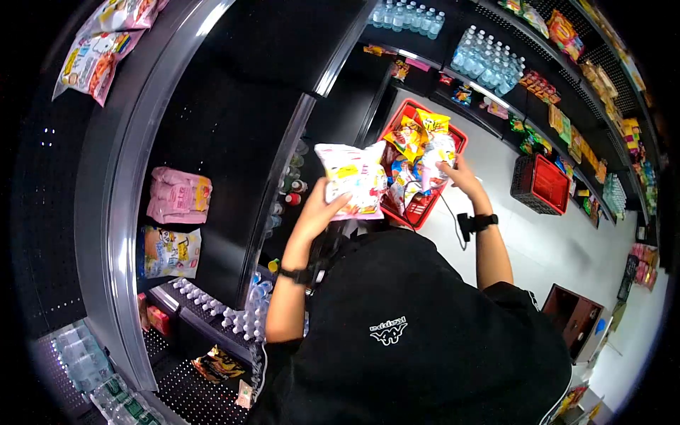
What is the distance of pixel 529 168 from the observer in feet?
3.840

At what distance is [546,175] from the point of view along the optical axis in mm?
1058

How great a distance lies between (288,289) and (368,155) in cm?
30.3

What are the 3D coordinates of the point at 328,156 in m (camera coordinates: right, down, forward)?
(-0.030, -0.125, 0.409)

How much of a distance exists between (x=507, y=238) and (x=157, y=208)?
2005 mm

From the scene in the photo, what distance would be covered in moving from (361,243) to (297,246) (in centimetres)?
16.3

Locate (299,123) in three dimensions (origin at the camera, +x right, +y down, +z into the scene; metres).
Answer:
(-0.122, -0.268, 0.543)

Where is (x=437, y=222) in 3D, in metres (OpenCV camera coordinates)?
(0.633, 0.011, 1.383)

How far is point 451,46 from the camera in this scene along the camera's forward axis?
3.334ft

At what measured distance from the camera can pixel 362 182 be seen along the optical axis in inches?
16.72

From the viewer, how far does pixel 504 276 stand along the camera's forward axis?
0.348 metres

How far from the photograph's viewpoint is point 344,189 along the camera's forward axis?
0.428 meters

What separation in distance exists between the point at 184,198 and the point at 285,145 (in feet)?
1.005

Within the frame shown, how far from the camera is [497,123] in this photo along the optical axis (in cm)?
128.6

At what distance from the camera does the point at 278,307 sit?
38.8 centimetres

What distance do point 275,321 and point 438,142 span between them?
0.558 meters

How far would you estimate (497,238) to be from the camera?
385 mm
